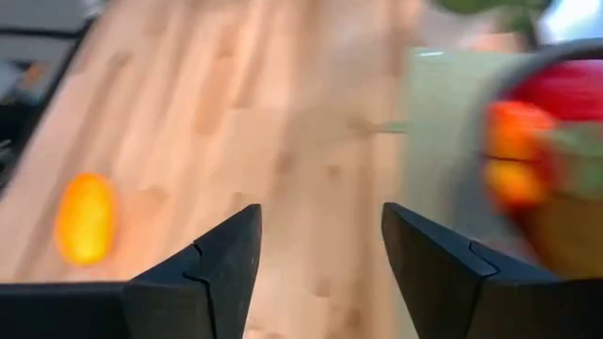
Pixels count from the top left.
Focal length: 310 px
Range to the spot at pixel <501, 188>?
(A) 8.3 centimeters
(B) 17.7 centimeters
B

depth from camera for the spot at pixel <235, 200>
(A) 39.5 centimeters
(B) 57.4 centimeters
A

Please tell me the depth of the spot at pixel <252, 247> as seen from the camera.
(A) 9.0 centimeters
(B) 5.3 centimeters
A

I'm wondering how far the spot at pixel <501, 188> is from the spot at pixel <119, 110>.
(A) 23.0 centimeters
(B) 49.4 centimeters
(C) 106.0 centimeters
B

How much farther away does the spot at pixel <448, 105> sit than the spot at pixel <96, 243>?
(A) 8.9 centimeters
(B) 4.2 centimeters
A

